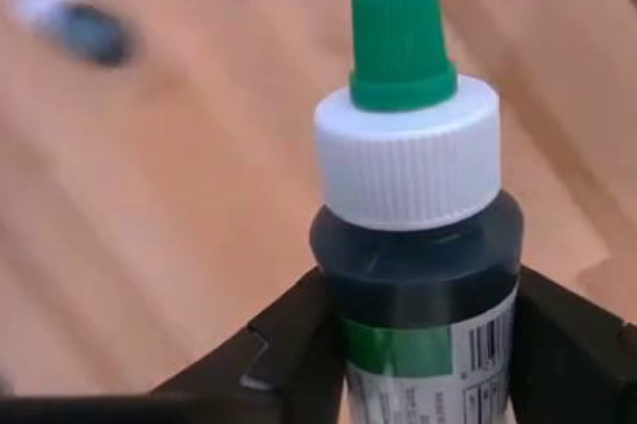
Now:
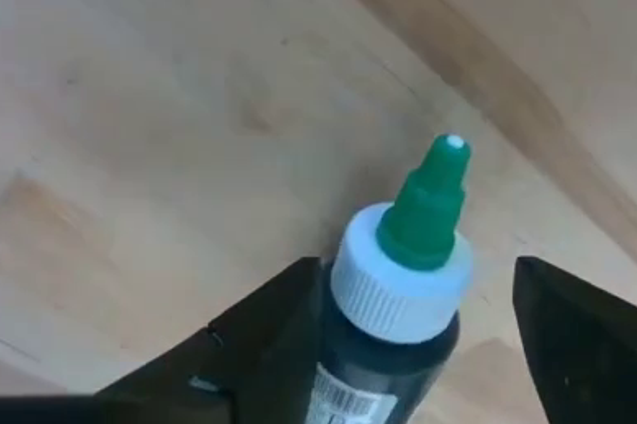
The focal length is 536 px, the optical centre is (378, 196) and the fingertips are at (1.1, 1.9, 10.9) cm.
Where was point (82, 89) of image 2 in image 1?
[233, 5]
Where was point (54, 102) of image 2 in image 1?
[218, 12]
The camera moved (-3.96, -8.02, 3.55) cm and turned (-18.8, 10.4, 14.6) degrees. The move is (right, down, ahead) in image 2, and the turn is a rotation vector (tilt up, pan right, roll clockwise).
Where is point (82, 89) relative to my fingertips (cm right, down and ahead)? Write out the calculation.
In image 1: (233, 5)
Lens distortion: small
With the camera's turn undone = (233, 5) rotated by (18.8, -10.4, -14.6) degrees = (-4, -182)
Shift in y = -182 - 89 = -271 px
Pixels from centre = -182 - 196 = -378 px
Depth = (focal length * move down - pixels from centre * move ahead) / shift = (536 * (-8.02) - (-378) * 3.55) / (-271) = (-4298.72 - (-1341.9)) / (-271) = -2956.82 / (-271) = 10.9 cm
Right of the camera = (x - centre x) * depth / focal length = (82 - 378) * 10.9 / 536 = -6.0 cm
Down from the camera = (y - centre y) * depth / focal length = (89 - 196) * 10.9 / 536 = -2.2 cm
From the fingertips = (right, down, depth) - fingertips = (-6.0, -2.2, 10.9) - (1.1, 1.9, 10.9) = (-7.1, -4.1, 0.0) cm
Between the fingers? no
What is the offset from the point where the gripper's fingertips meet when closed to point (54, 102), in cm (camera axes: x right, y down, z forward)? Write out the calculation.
In image 1: (218, 12)
Lens distortion: small
With the camera's turn undone = (218, 12) rotated by (18.8, -10.4, -14.6) degrees = (-20, -168)
Shift in y = -168 - 102 = -270 px
Pixels from centre = -168 - 196 = -364 px
Depth = (focal length * move down - pixels from centre * move ahead) / shift = (536 * (-8.02) - (-364) * 3.55) / (-270) = (-4298.72 - (-1292.2)) / (-270) = -3006.52 / (-270) = 11.1 cm
Right of the camera = (x - centre x) * depth / focal length = (54 - 378) * 11.1 / 536 = -6.7 cm
Down from the camera = (y - centre y) * depth / focal length = (102 - 196) * 11.1 / 536 = -1.9 cm
From the fingertips = (right, down, depth) - fingertips = (-6.7, -1.9, 11.1) - (1.1, 1.9, 10.9) = (-7.8, -3.8, 0.2) cm
Between the fingers? no
